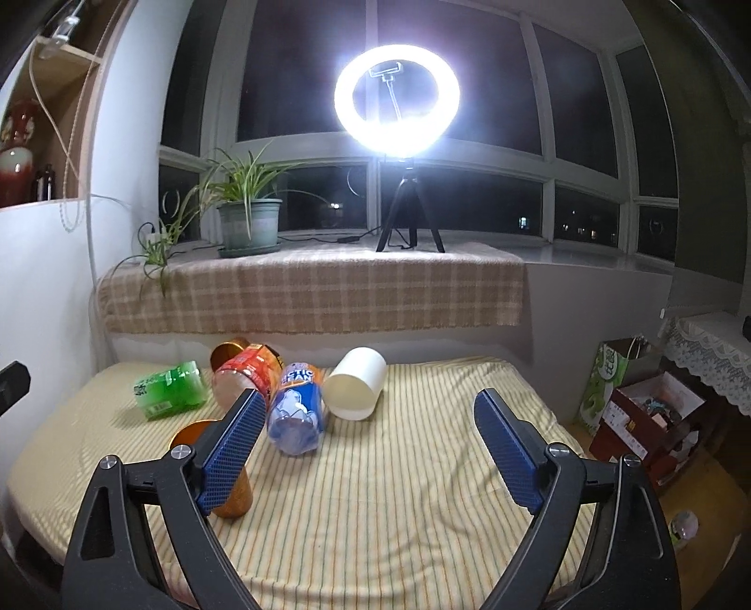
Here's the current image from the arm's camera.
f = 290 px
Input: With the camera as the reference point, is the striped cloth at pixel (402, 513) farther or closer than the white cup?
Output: closer
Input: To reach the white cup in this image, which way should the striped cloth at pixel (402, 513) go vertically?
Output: up
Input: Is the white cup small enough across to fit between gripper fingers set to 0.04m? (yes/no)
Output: No.
